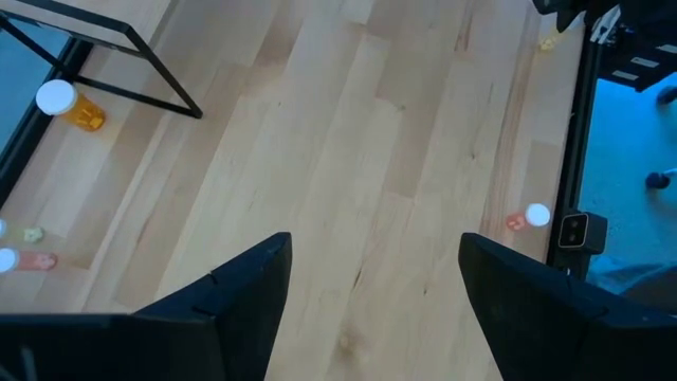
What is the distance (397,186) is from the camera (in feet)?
1.54

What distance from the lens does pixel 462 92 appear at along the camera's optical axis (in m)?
0.51

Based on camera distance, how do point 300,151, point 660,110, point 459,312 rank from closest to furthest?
point 459,312 → point 300,151 → point 660,110

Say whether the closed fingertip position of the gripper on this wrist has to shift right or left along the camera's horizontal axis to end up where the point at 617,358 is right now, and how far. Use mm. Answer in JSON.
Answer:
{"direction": "right", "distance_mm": 32}

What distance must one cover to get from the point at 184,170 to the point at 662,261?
1.69 meters

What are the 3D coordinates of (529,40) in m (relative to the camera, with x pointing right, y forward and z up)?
(0.297, 0.535, 0.242)

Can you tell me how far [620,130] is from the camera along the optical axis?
143.5cm

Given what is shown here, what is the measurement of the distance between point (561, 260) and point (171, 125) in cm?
56.1

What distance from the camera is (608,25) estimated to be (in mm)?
523

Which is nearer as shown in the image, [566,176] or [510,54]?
[566,176]

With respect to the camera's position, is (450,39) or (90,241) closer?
(90,241)

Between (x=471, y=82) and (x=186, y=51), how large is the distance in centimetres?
43.2

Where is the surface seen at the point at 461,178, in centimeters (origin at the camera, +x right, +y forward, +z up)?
(16.8, 47.7, 2.2)

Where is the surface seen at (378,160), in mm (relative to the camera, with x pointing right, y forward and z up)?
(52, 479, 47)

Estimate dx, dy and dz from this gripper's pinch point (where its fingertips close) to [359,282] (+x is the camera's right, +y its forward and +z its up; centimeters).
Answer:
(1.3, 32.9, -9.3)

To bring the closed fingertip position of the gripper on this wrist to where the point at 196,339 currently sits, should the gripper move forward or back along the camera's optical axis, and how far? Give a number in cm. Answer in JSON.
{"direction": "back", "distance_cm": 5.4}

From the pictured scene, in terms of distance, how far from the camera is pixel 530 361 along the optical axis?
7.2 centimetres

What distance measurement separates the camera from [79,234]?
0.44 metres

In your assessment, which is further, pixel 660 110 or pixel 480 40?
pixel 660 110

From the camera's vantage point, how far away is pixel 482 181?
1.564 ft

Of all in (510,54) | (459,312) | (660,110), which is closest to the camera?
(459,312)

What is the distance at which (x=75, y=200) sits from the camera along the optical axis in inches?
17.88

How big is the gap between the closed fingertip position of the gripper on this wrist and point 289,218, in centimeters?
35.6

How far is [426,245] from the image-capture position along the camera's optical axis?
1.485 feet

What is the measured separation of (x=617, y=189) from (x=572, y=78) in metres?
1.14

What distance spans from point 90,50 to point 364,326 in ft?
1.85

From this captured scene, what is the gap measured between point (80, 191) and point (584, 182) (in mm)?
1615
